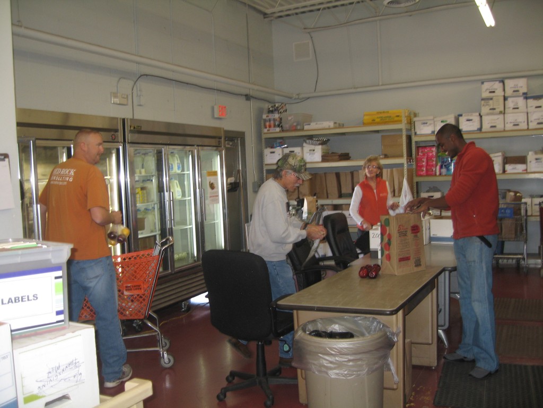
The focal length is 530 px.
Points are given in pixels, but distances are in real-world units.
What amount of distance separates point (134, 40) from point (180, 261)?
2.59m

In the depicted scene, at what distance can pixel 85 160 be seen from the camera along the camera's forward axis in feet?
12.2

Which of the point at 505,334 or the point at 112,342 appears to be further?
the point at 505,334

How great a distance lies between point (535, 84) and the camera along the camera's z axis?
7.57 meters

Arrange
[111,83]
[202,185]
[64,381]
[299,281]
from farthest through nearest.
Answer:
[202,185]
[111,83]
[299,281]
[64,381]

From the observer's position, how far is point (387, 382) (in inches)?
124

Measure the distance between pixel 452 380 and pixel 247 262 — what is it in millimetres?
1742

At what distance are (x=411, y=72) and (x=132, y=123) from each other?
4788 mm

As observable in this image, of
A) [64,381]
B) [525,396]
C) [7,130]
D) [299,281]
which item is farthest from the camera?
[299,281]

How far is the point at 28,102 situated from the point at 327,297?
124 inches

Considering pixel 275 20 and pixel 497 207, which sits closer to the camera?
pixel 497 207

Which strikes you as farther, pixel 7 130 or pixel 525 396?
pixel 525 396

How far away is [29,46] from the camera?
4555 mm

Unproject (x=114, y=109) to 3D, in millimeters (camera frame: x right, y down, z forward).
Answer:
(-1620, -973, 5434)

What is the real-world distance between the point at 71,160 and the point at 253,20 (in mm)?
5569

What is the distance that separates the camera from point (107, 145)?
5.10 meters

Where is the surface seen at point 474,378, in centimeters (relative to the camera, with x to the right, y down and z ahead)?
(142, 122, 369)

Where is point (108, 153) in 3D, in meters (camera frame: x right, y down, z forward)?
(-1.64, -0.51, 5.30)

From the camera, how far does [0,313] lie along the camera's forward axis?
1368mm

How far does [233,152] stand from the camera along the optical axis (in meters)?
7.88

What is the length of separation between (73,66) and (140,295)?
91.9 inches

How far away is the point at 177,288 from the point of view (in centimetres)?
593

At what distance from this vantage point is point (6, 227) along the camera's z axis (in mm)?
2623
